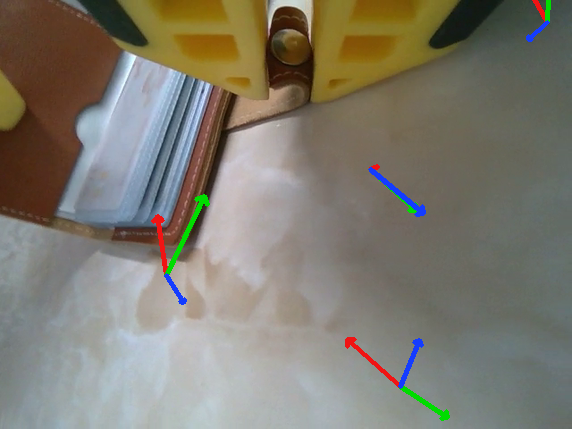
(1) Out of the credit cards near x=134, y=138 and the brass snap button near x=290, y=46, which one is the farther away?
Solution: the credit cards
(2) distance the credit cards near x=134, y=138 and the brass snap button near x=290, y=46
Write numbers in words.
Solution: eight centimetres
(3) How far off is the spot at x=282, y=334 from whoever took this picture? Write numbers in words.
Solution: seven centimetres
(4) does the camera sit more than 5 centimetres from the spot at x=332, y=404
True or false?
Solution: true
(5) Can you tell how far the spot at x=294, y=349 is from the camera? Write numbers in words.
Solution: seven centimetres
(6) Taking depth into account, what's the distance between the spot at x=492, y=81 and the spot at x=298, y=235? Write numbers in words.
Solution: five centimetres
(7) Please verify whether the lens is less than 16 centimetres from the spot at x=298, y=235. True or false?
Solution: true
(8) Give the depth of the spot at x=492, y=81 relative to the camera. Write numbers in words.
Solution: six centimetres
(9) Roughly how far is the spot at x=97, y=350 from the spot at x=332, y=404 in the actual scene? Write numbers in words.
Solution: eleven centimetres
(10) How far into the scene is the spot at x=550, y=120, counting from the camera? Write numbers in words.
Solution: five centimetres
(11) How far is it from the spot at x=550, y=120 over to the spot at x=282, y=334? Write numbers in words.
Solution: six centimetres
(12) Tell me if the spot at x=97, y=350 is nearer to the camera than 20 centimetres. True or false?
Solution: true
